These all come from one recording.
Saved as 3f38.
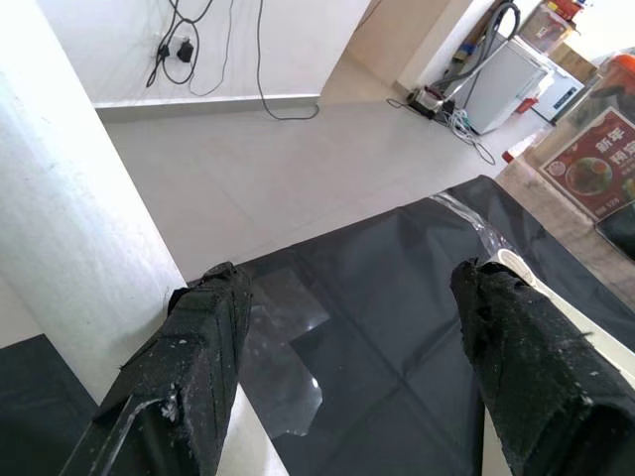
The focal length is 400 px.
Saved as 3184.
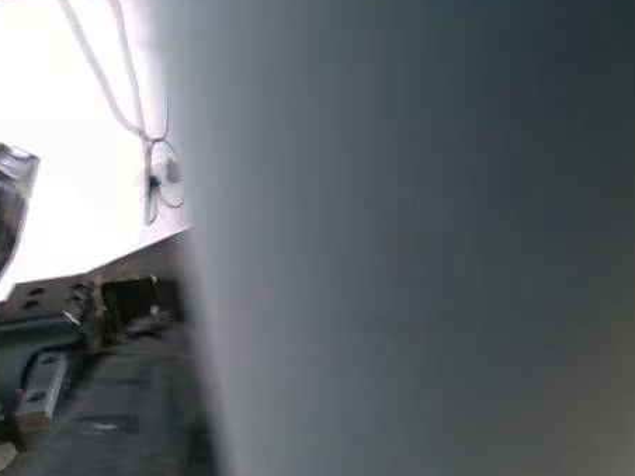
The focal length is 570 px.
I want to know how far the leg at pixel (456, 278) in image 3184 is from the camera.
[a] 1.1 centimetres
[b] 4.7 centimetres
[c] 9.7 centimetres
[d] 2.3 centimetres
b

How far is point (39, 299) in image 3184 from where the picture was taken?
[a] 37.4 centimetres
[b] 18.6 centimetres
b

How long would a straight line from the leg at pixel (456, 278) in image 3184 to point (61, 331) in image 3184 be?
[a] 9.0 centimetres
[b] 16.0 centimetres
b

